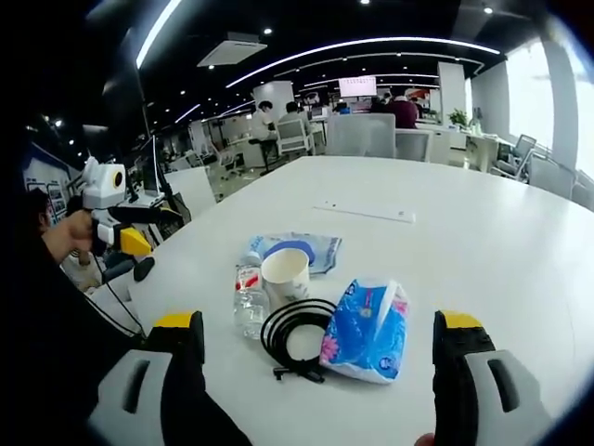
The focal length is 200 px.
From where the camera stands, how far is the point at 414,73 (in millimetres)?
3785

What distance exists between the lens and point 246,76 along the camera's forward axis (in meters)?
3.800

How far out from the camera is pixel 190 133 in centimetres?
467.5

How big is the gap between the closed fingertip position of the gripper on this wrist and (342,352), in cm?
12.5

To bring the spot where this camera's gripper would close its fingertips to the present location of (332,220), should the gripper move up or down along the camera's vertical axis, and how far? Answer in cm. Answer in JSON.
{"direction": "up", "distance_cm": 7.2}

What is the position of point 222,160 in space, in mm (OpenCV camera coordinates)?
(-2173, -1593, 4152)

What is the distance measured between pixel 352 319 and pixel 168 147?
21.692 feet

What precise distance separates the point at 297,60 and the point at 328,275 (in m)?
5.558

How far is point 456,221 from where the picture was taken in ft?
1.438

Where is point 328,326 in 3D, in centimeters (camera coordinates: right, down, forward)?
(2.1, 13.8, 24.5)

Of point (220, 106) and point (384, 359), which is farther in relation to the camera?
point (220, 106)

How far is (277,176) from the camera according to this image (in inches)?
38.31

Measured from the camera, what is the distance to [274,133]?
3.337 meters

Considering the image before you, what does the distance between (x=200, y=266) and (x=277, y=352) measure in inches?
12.90

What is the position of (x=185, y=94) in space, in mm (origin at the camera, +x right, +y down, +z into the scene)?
(-3406, -3529, 3478)

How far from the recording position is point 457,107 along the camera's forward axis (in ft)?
10.541

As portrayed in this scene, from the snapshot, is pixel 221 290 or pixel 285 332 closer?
pixel 285 332

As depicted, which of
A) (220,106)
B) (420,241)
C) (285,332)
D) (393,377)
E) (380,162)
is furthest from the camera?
(220,106)

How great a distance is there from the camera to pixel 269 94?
460.2 centimetres

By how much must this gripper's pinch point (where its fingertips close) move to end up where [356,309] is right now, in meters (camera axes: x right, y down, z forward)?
(0.051, 0.062, 0.126)

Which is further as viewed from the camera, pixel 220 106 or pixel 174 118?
pixel 220 106

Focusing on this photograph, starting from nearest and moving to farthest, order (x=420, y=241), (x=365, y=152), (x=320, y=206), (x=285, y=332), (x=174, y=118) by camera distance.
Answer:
(x=285, y=332) < (x=420, y=241) < (x=320, y=206) < (x=365, y=152) < (x=174, y=118)

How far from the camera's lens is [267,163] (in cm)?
377.3

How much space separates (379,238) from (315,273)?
0.585 ft

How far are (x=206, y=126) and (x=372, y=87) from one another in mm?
5073

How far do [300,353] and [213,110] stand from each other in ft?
22.551

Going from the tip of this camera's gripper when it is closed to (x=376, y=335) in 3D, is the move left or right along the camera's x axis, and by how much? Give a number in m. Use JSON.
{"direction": "right", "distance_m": 0.071}
